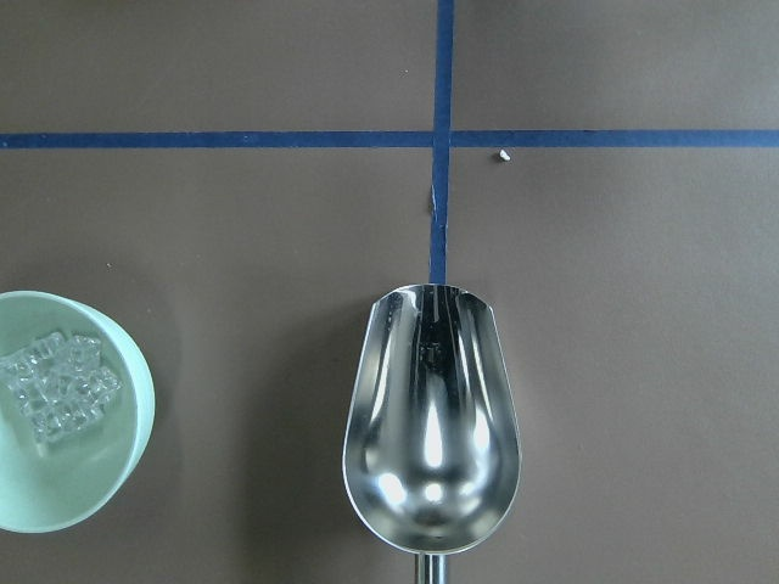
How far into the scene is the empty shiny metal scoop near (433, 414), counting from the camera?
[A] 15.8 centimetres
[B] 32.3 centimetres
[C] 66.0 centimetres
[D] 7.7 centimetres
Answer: B
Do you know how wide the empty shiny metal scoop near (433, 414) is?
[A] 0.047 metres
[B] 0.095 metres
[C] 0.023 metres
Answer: B
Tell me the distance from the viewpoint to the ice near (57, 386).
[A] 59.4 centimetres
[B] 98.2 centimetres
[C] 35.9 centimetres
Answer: C
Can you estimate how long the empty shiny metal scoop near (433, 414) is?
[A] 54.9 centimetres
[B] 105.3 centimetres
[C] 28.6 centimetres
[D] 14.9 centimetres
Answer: D
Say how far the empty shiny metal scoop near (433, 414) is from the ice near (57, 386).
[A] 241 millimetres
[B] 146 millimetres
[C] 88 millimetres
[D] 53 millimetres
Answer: A
